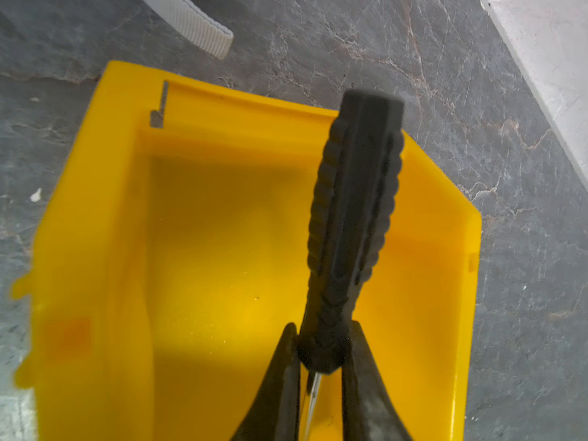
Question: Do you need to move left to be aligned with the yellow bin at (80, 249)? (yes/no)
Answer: Yes.

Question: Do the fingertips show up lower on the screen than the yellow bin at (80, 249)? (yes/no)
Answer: Yes.

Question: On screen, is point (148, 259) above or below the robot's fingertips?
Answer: Point (148, 259) appears above the robot's fingertips in the picture.

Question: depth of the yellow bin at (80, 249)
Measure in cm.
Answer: That's 4.7 centimetres.

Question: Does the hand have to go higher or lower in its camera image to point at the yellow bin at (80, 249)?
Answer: Looks like up.

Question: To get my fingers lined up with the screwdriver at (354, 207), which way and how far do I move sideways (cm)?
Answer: Roughly 0.8 centimetres to the right for the screwdriver at (354, 207).

